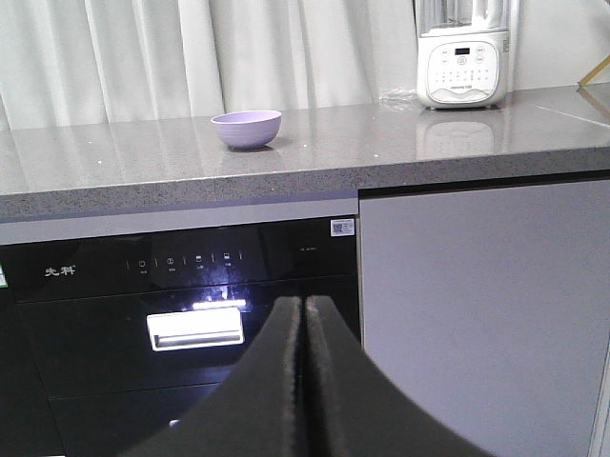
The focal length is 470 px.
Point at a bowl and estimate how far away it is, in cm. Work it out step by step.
Location: (244, 129)
Opposite edges: (214, 129), (277, 129)
Span in the image = 277 − 214 = 63 px
True span ≈ 11.4 cm
Distance = focal length × true span / span in the image = 470 × 11.4 / 63 = 85.0 cm
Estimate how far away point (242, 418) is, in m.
0.067
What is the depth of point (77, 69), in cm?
128.2
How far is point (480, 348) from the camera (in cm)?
88.3
